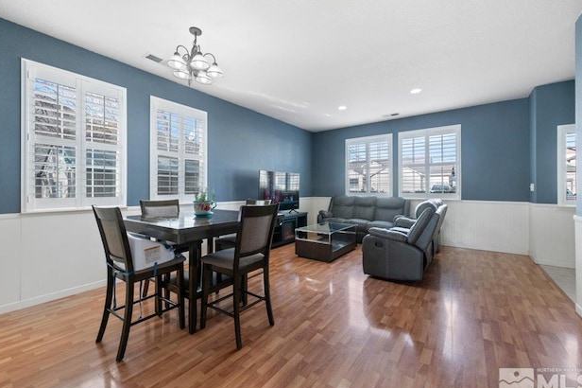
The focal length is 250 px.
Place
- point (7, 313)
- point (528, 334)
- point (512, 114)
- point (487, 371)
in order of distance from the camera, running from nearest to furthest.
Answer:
point (487, 371) < point (528, 334) < point (7, 313) < point (512, 114)

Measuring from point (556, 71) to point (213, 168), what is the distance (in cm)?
519

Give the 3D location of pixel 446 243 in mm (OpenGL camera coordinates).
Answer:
(3188, -1015, -5132)

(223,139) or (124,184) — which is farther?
(223,139)

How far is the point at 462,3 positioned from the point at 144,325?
12.8 feet

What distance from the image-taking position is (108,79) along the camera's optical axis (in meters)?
3.12

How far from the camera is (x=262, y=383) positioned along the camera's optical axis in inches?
60.5

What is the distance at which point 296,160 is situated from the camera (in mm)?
6514

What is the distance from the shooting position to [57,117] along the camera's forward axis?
107 inches

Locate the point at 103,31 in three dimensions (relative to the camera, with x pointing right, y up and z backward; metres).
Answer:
(-1.91, 1.65, -2.60)

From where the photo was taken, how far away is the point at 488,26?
244 cm

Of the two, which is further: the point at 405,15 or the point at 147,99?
the point at 147,99

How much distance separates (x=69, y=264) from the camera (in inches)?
111

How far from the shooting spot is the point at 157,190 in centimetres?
360

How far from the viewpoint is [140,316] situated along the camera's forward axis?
2253 mm

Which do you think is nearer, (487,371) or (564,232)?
(487,371)

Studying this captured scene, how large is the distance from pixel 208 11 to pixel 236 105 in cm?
255

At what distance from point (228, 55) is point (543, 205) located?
16.8 ft

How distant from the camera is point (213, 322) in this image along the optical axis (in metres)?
2.25

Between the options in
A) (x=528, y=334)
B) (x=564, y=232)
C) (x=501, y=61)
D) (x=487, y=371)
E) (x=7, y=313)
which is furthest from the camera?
(x=564, y=232)

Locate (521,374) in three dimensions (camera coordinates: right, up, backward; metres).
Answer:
(1.46, -1.14, -1.58)

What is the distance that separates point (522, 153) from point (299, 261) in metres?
4.40

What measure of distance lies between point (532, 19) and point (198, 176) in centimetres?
442
